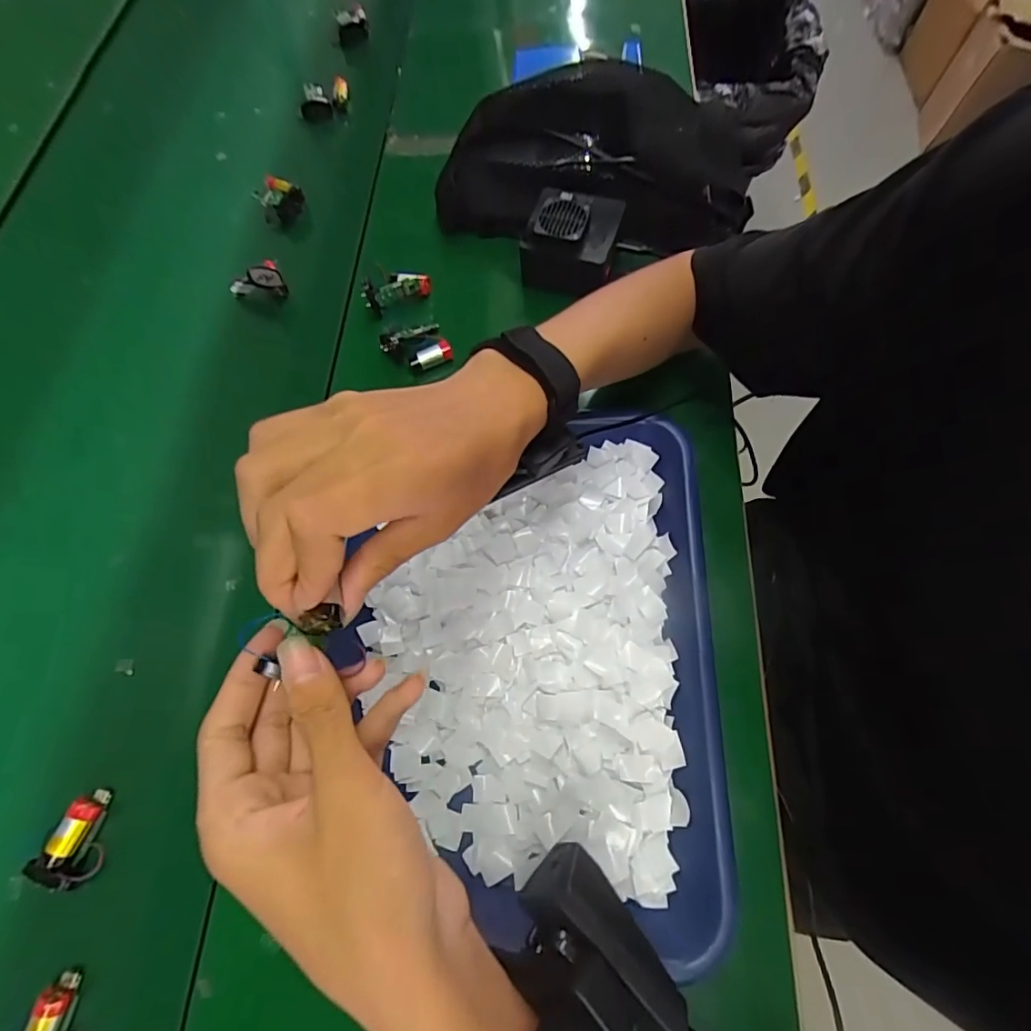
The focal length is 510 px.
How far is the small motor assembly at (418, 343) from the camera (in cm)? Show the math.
Endpoints: (384, 353), (449, 342)
Real span: about 5.8 cm
Span in the image = sqrt((449 - 384)^2 + (353 - 342)^2) = 66 px
Distance from the camera = focal length * real span / span in the image = 510 * 5.8 / 66 = 44.8 cm
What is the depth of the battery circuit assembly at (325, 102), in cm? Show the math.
Endpoints: (301, 101), (349, 101)
Real span: about 5.5 cm
Span in the image = 349 - 301 = 48 px
Distance from the camera = focal length * real span / span in the image = 510 * 5.5 / 48 = 58.4 cm
